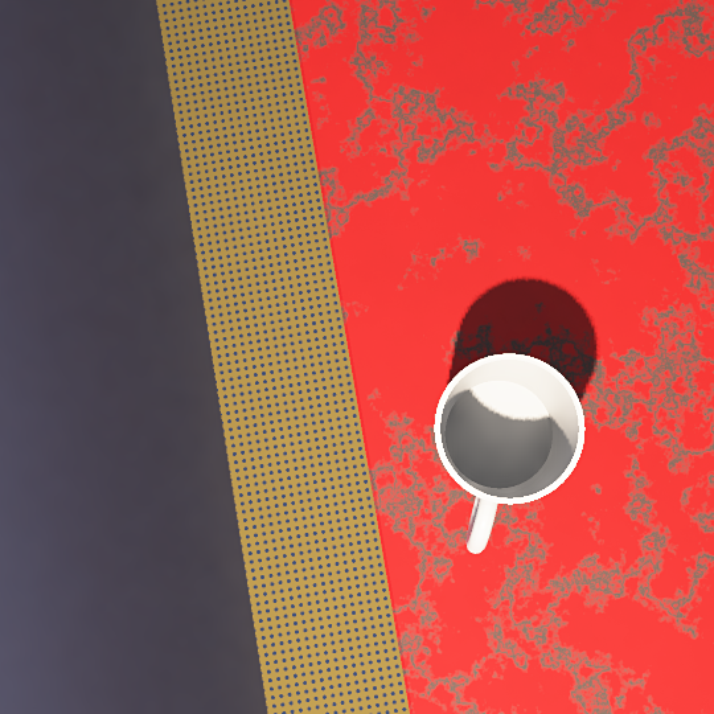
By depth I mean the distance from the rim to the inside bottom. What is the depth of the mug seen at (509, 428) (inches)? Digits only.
3.8
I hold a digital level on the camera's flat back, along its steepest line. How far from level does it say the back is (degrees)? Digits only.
7
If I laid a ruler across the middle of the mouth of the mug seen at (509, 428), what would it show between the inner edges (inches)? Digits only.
2.8
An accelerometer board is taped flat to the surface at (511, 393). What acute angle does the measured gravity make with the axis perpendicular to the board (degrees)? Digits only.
0
